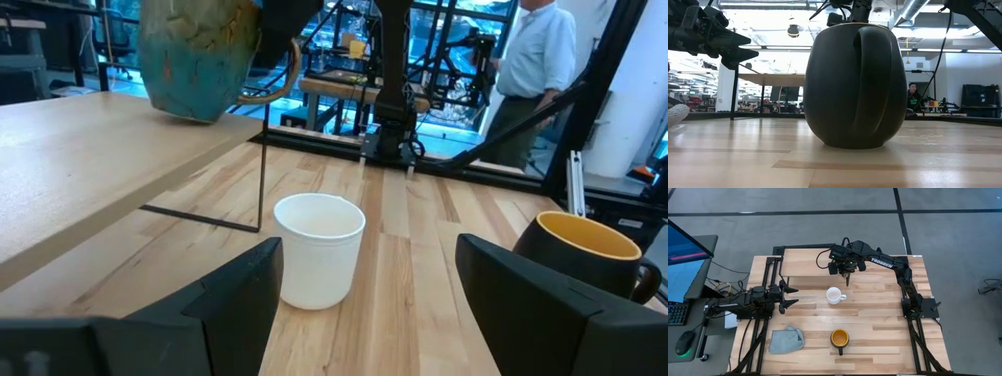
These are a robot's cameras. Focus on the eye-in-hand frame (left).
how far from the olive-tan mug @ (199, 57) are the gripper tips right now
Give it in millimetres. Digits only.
242

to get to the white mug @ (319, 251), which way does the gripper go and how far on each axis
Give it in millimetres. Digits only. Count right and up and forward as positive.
-26, -91, 158

